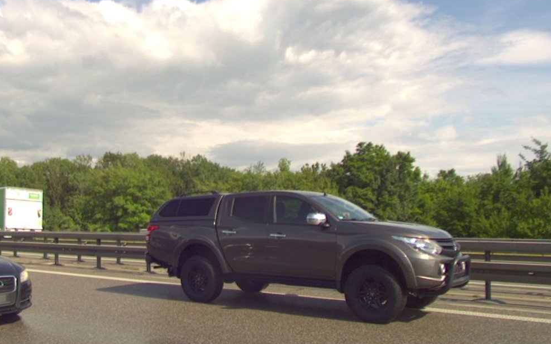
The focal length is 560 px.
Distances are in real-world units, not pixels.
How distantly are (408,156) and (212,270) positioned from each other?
58.4 metres

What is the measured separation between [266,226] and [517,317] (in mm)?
3658

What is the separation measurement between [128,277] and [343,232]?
7177 millimetres

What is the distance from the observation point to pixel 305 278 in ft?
27.4

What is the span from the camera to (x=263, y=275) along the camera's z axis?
29.1 ft

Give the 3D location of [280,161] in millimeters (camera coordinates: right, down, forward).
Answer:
(462, -1207, 72009)

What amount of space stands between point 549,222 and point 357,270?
1755 inches

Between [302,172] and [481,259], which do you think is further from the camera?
[302,172]

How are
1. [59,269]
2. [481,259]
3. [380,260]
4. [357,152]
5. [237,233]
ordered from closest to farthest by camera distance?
[380,260], [237,233], [481,259], [59,269], [357,152]

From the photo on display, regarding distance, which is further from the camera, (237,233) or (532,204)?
(532,204)

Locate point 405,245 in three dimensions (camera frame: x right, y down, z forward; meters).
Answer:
(1.72, 0.98, 7.99)

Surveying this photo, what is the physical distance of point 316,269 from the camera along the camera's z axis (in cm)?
834

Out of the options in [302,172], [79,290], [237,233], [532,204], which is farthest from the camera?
[302,172]

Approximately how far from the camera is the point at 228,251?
9.09 m

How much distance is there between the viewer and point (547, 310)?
30.5 feet

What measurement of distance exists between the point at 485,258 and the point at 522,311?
3322 mm

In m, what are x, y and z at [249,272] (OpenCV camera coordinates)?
(-0.41, 1.52, 8.78)

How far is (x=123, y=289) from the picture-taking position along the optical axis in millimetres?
10785

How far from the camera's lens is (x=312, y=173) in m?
69.6

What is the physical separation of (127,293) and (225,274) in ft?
7.61

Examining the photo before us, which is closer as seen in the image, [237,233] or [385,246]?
[385,246]

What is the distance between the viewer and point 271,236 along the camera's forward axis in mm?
8645

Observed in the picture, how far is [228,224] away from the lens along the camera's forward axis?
912 cm
